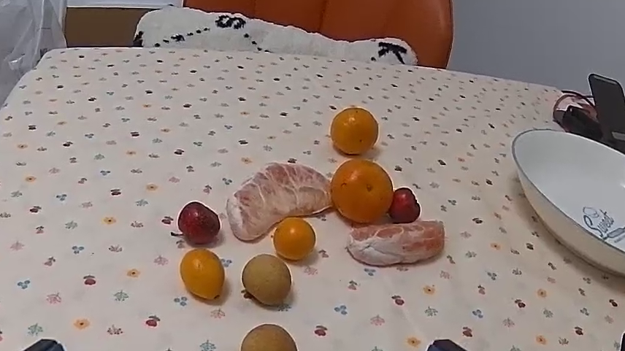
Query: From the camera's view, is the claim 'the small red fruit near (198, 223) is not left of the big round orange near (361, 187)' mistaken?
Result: yes
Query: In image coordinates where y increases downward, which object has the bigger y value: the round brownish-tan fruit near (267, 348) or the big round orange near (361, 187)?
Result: the round brownish-tan fruit
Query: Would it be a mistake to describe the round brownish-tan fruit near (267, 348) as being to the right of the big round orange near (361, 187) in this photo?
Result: yes
